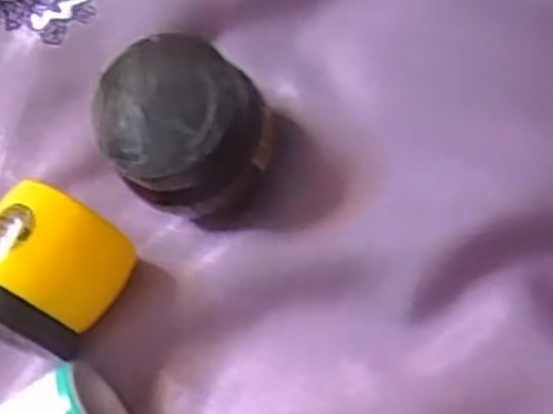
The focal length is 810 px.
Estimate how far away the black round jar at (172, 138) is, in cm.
26.6
